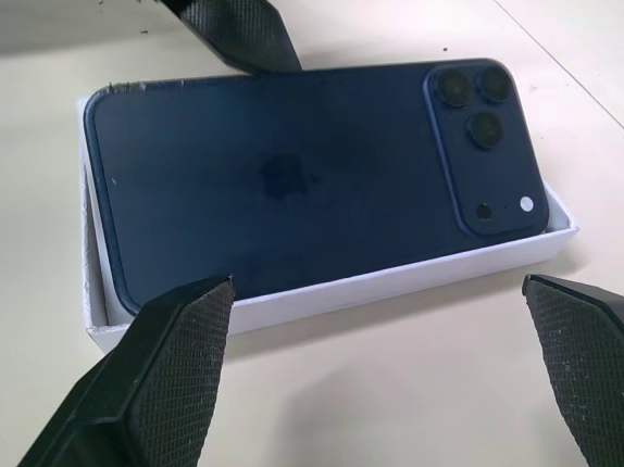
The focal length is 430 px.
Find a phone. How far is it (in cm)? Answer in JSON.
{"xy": [284, 181], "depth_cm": 14.4}
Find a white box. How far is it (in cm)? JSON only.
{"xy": [474, 266], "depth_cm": 16.1}
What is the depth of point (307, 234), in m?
0.14
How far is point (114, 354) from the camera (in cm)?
6.4
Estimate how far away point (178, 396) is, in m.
0.07
